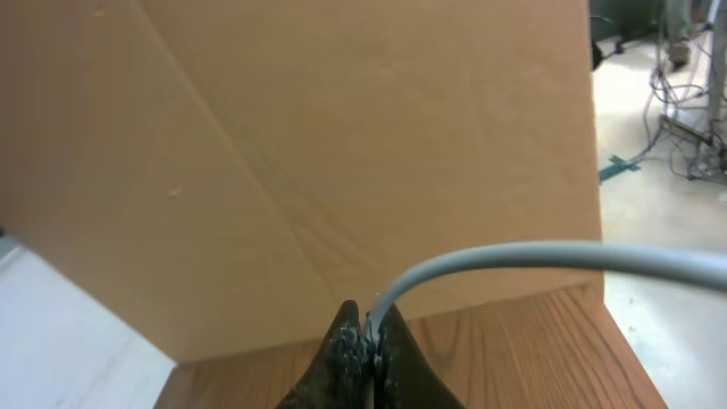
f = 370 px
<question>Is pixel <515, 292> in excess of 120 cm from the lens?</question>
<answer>No.</answer>
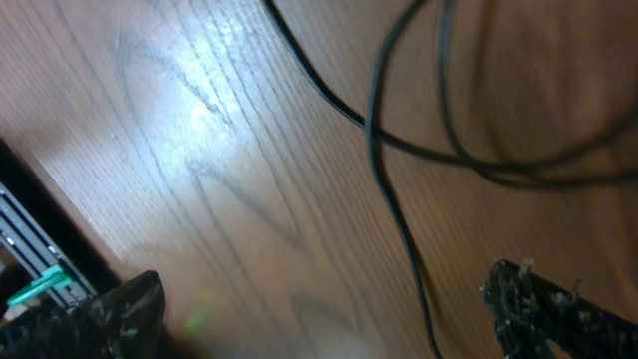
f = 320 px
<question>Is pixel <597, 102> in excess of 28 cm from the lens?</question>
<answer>No.</answer>
